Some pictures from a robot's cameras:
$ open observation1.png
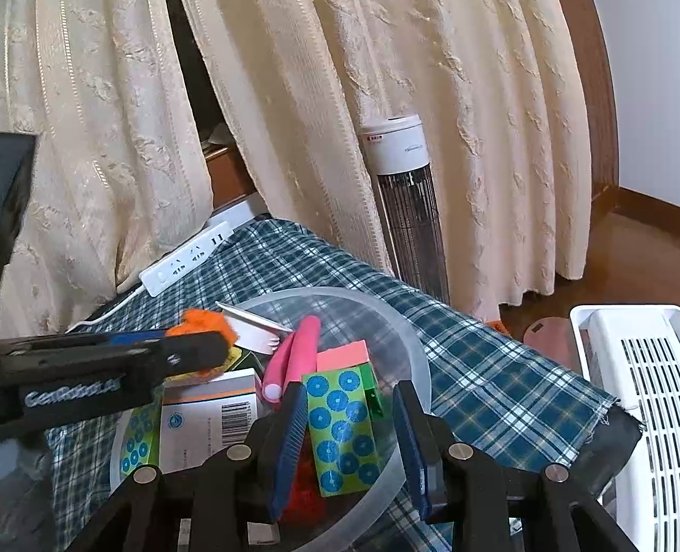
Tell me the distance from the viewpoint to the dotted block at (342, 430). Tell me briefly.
Roughly 13.5 cm.
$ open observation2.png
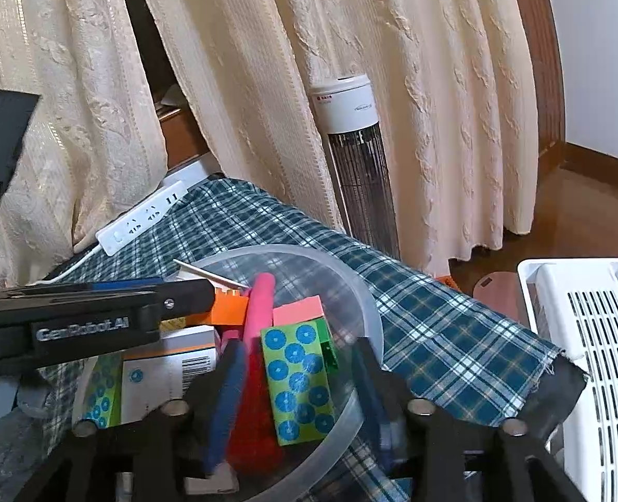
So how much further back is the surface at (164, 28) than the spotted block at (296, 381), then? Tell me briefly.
by 29.9 cm
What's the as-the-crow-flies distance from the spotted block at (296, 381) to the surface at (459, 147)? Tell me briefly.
About 99.4 cm apart.
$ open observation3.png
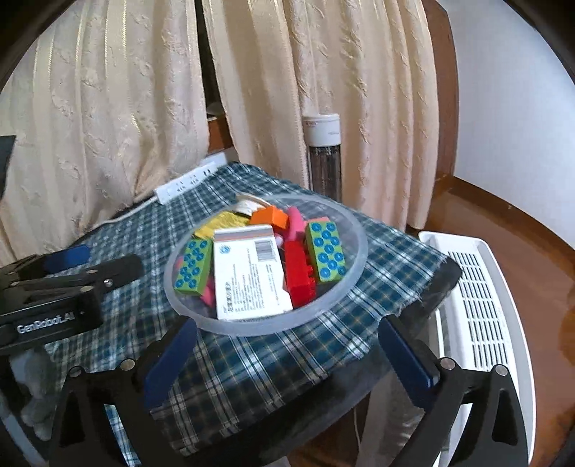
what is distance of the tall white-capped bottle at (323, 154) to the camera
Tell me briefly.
Estimated at 63.5 cm.
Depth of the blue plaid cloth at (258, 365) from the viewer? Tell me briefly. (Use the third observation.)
Estimated at 16.0 cm.
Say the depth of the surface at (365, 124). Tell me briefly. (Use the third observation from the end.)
Looks like 55.6 cm.
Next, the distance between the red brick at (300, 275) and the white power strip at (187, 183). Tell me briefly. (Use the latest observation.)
Looks like 46.7 cm.
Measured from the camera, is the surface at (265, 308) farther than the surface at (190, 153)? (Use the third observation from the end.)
no
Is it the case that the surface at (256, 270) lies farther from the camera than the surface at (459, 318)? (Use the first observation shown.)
yes
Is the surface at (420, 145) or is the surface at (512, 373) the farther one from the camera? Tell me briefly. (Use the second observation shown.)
The surface at (420, 145), by depth.
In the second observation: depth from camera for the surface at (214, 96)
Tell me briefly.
55.6 cm, roughly.
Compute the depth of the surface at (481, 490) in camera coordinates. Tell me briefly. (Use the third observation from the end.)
Depth: 5.6 cm.
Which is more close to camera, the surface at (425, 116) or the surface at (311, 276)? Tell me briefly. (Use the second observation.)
Looks like the surface at (311, 276).
